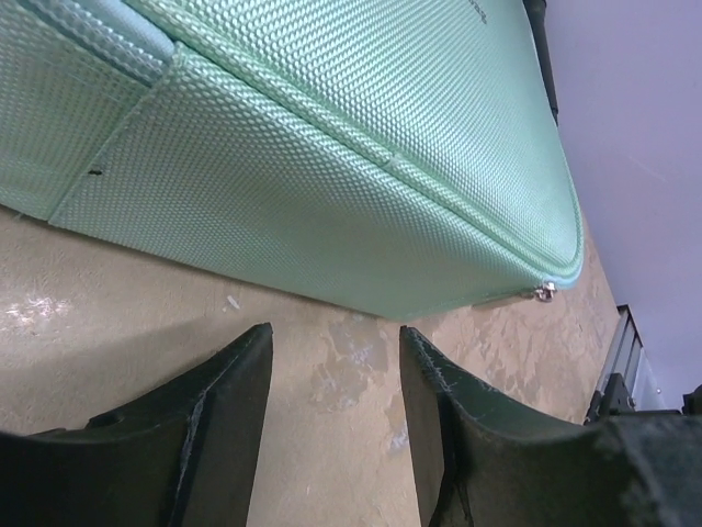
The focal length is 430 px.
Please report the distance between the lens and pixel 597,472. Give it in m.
0.037 m or so.
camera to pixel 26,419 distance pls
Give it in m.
0.114 m.
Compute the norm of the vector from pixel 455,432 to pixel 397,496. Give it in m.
I get 0.160 m.
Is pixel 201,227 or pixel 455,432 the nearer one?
pixel 455,432
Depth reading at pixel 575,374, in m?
Somewhere near 0.436 m.
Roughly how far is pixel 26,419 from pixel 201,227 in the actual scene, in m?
About 0.069 m.
